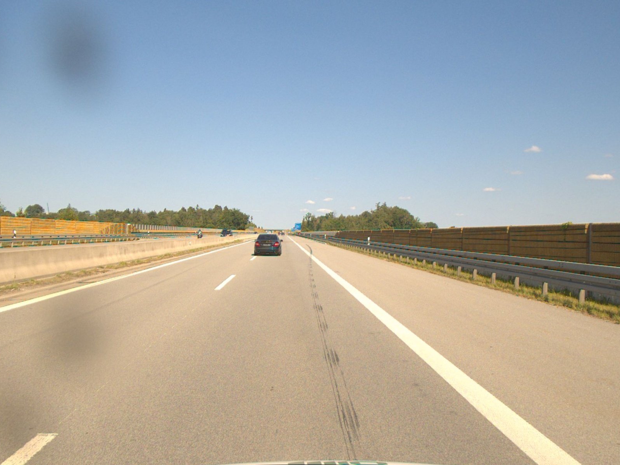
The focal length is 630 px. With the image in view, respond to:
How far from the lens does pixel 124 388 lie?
611 centimetres

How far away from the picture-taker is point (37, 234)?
2243 inches

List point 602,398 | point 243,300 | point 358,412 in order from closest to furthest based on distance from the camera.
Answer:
1. point 358,412
2. point 602,398
3. point 243,300

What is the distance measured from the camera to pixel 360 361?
7601mm

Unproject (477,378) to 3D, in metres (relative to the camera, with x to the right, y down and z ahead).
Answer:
(1.79, 1.50, 6.74)

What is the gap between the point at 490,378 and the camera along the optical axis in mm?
6774

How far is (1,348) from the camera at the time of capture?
8.13 m

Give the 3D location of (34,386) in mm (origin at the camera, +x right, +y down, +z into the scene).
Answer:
(-2692, 1435, 6090)

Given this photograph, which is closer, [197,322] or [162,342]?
[162,342]

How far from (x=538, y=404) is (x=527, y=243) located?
16452mm

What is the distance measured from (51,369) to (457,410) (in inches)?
170

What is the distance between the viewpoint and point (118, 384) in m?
6.22

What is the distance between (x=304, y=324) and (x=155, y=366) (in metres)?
3.94

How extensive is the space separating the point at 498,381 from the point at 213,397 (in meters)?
2.99

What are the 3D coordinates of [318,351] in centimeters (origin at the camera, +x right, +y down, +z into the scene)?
(11, 147, 808)

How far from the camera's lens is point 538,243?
2036 centimetres

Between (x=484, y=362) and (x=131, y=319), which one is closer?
(x=484, y=362)

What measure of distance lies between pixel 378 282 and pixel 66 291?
30.2 feet

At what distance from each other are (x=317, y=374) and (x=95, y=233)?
236ft

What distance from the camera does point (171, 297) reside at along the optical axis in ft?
47.5

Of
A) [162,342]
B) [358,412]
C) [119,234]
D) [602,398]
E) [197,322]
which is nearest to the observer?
[358,412]

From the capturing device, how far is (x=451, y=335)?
9.56 m

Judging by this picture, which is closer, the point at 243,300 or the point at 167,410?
the point at 167,410
